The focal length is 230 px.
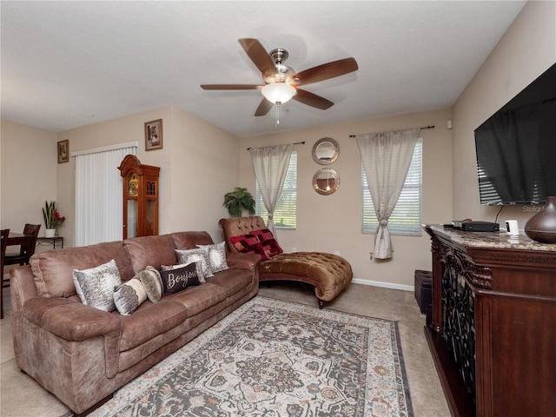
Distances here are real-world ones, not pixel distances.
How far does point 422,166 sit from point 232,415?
12.7 feet

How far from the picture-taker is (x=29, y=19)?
1825mm

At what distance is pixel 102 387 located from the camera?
4.77 ft

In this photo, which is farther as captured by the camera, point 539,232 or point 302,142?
point 302,142

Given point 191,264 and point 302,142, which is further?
point 302,142

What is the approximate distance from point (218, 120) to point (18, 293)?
3275 millimetres

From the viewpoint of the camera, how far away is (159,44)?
6.97 ft

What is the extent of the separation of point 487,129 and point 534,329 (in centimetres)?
158

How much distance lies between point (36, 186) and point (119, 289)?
412 cm

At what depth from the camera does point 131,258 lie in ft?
7.69

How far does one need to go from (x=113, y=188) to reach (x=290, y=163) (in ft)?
10.1

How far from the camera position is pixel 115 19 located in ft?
6.01

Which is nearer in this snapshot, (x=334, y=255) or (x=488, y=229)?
(x=488, y=229)

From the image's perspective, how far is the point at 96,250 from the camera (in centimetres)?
211

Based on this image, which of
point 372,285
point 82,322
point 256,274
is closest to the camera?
point 82,322

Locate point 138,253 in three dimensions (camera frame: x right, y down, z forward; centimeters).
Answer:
(-142, 46, 239)

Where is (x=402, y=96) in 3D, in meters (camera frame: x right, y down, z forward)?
(1.66, -1.49, 3.13)

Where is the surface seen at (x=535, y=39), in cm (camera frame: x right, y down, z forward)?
(174, -114, 158)

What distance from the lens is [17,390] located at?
5.22 feet

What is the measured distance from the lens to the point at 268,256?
3701 millimetres

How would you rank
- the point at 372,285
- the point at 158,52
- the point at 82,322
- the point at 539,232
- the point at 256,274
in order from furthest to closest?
1. the point at 372,285
2. the point at 256,274
3. the point at 158,52
4. the point at 82,322
5. the point at 539,232

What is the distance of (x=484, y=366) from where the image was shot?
3.66 feet

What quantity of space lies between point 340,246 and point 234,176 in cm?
252
